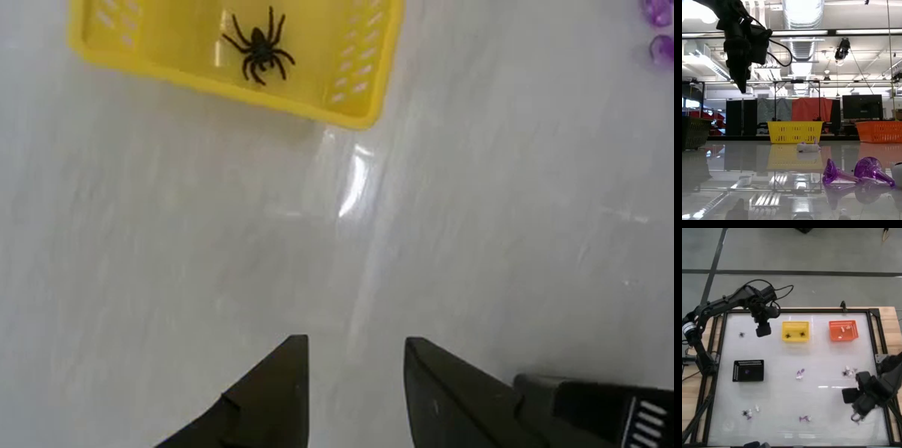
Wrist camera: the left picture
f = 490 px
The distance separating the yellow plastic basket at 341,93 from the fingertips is fifteen centimetres.
